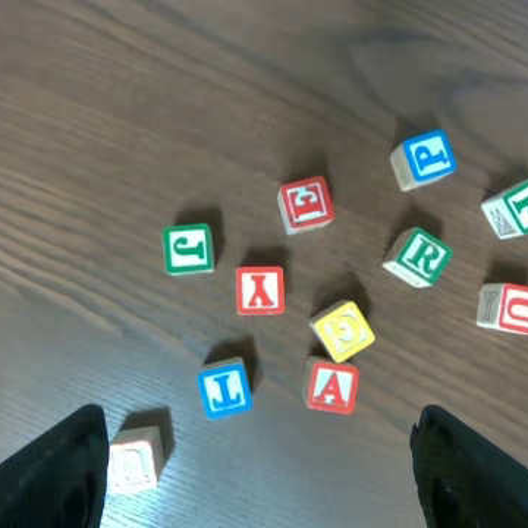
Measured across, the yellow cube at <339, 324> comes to 3.0 centimeters.
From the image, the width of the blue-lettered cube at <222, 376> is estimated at 3.2 centimeters.
